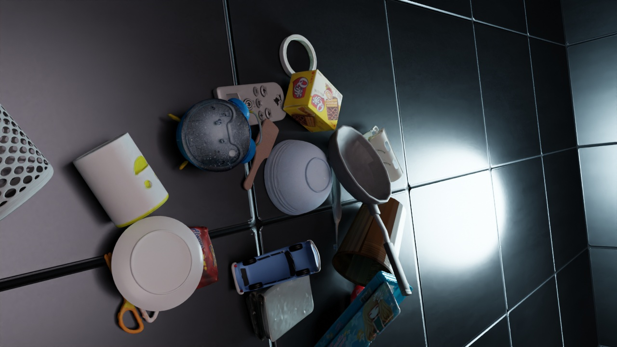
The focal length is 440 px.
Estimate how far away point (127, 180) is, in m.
0.568
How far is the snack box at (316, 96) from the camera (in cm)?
87.9
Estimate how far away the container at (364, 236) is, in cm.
94.9
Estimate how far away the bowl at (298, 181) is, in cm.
85.4
